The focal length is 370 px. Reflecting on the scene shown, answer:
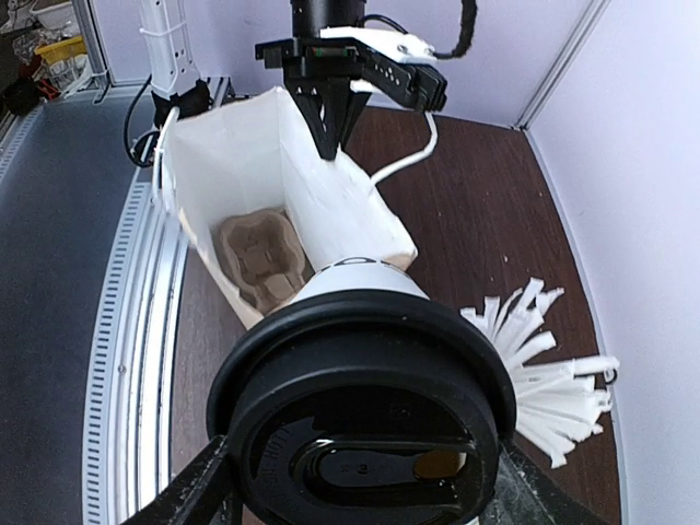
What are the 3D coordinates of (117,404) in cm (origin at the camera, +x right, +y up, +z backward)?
(-31.5, -19.0, -39.5)

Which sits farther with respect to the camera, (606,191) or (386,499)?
(606,191)

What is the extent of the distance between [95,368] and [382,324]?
50.5 cm

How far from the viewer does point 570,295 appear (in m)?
0.61

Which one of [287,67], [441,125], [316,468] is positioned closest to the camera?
[316,468]

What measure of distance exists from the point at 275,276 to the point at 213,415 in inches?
15.88

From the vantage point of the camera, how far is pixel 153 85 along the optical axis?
0.45 metres

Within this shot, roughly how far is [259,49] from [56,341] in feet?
1.59

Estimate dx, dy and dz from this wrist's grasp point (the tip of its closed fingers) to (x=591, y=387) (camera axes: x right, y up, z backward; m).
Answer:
(0.231, -0.072, -0.209)

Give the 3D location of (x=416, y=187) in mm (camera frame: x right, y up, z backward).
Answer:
(109, 130, -653)

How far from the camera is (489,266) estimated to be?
60.3cm

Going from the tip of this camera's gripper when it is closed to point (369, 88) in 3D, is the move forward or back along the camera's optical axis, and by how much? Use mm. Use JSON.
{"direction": "forward", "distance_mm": 167}

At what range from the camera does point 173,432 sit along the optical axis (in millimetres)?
399

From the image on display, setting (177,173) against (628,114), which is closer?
(177,173)

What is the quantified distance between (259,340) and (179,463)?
429mm

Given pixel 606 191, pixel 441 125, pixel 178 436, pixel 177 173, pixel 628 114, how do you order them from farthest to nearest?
pixel 441 125 > pixel 606 191 > pixel 628 114 > pixel 178 436 > pixel 177 173

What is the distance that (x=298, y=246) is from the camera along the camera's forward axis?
1.587ft

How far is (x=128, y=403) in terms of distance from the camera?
0.40m

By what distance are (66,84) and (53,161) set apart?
259 mm

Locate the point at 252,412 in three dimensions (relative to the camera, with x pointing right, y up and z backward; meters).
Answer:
(-0.022, -0.033, -0.074)

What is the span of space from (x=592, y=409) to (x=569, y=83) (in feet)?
2.36

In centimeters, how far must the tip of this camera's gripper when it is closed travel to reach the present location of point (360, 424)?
2.2

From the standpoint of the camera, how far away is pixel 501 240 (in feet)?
2.09

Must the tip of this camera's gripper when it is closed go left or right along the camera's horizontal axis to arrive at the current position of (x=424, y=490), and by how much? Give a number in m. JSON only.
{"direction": "right", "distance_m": 0.017}

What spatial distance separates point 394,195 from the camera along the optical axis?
2.083 ft

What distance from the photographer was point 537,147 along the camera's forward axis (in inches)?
31.61
